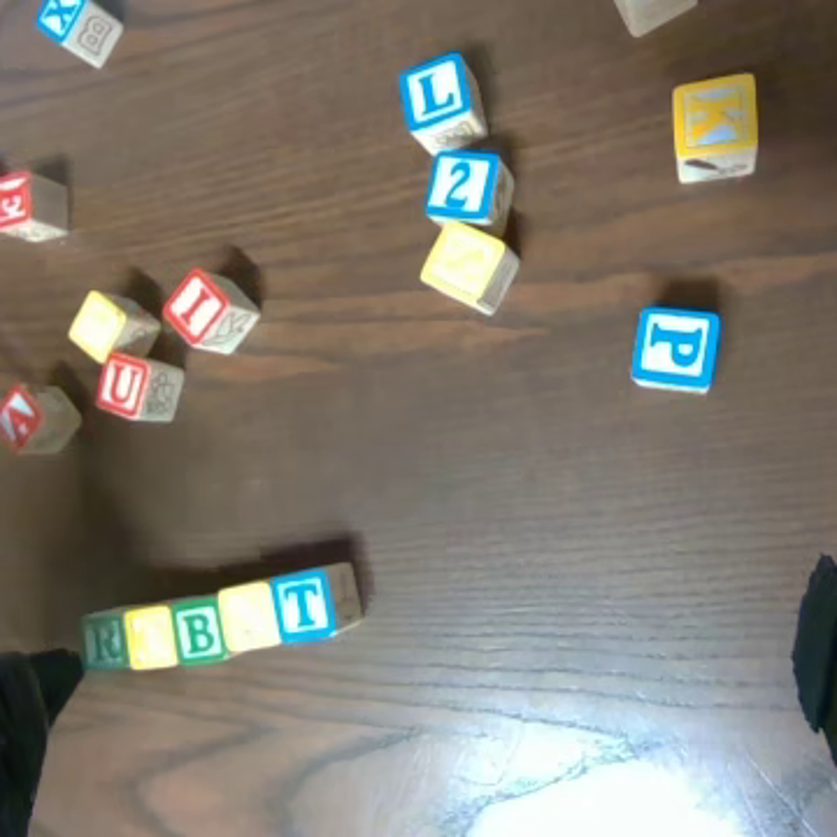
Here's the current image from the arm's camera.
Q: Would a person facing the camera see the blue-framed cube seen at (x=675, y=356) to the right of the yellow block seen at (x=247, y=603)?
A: no
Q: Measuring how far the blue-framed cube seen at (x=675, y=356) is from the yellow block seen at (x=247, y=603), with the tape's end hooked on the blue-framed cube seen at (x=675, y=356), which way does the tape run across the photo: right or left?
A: left
